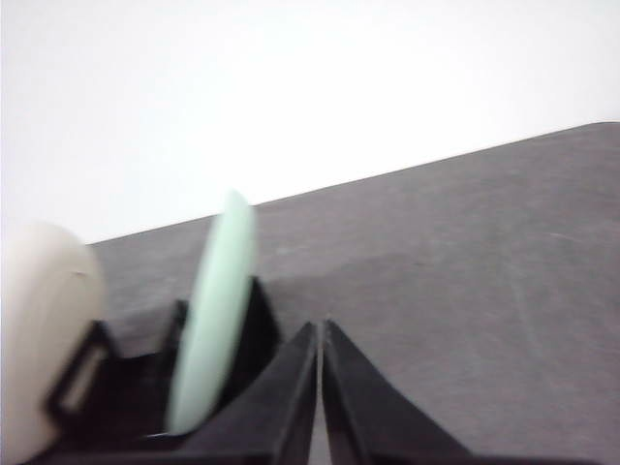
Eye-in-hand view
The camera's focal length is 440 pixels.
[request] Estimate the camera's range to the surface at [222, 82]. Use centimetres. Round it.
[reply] 68
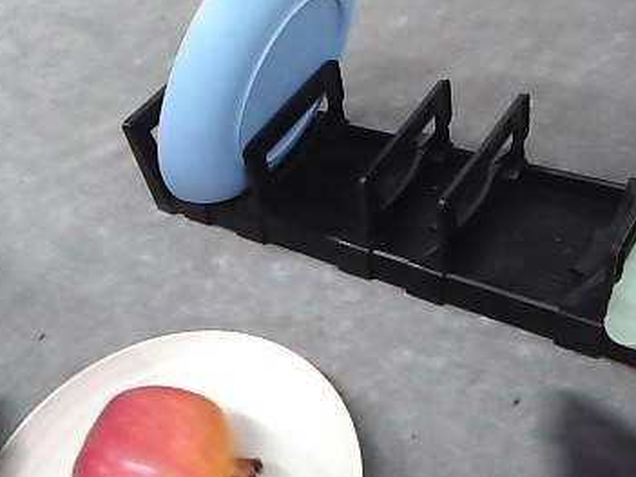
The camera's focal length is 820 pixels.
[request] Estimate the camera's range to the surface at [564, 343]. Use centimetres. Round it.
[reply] 45
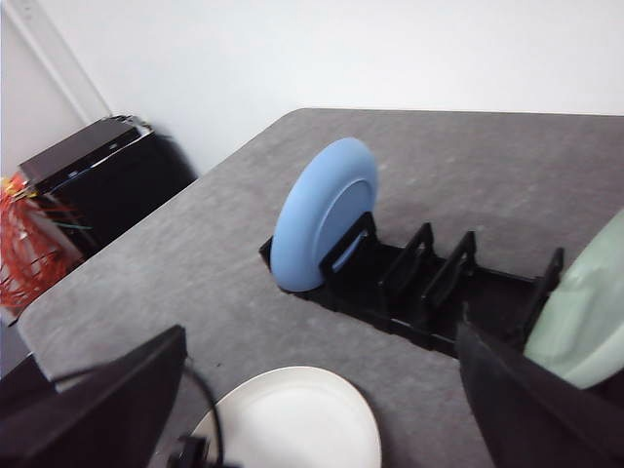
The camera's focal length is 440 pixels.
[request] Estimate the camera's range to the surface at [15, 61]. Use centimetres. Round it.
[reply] 199
